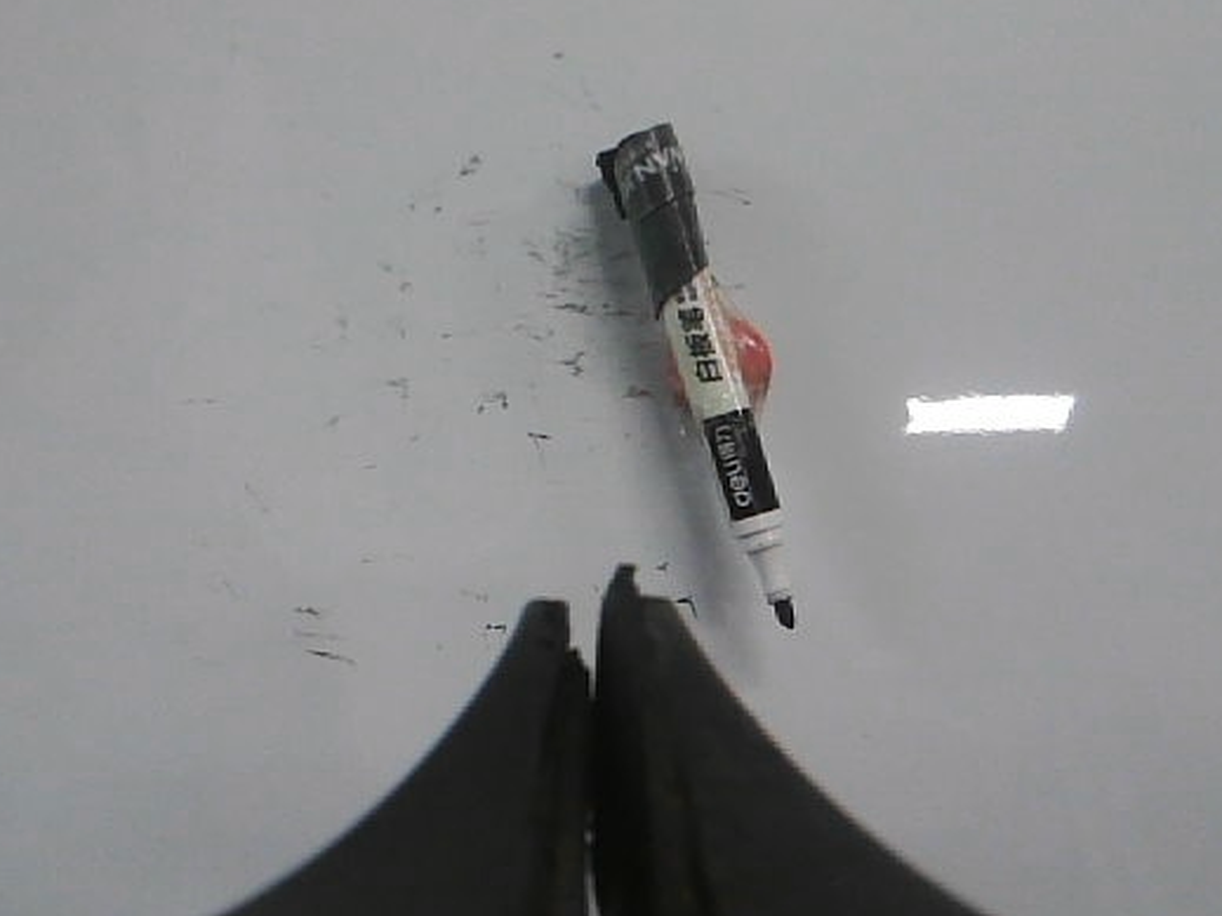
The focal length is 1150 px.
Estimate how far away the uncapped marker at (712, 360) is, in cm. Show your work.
True size ≈ 12.0 cm
Opposite edges: (631, 134), (783, 555)
Size in pixels = √((783 − 631)² + (555 − 134)²) = 448 px
Distance from the camera = focal length × true size ÷ size in pixels = 1150 × 12.0 ÷ 448 = 30.8 cm
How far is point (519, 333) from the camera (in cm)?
33.3
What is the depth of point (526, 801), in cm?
8.0
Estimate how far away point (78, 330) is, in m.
0.336
